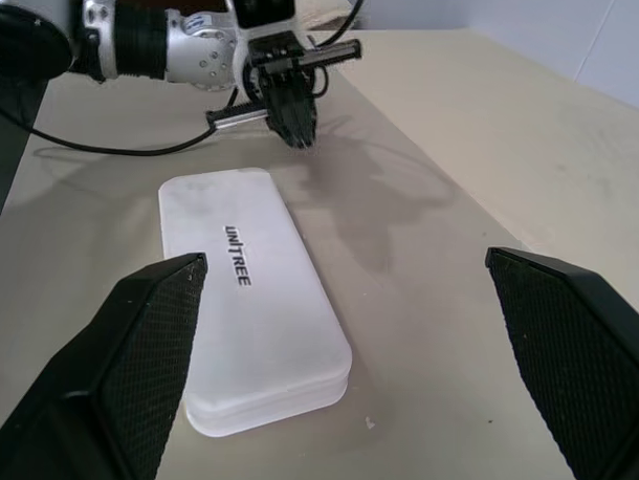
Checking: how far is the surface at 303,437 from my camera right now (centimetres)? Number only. 19.1
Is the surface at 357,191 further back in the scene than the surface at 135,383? yes
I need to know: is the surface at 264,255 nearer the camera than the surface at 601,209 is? yes
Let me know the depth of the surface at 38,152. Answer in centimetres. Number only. 35.0
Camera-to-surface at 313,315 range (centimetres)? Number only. 22.6
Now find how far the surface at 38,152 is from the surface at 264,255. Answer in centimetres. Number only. 24.5
